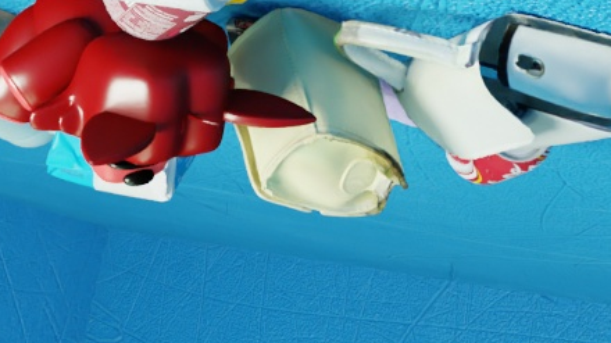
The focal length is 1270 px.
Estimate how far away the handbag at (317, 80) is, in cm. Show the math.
Edge pixels: (317, 13), (317, 212)
Physical size ≈ 13.5 cm
Size in pixels = 212 − 13 = 199 px
Depth = focal length × physical size / size in pixels = 1270 × 13.5 / 199 = 86.2 cm
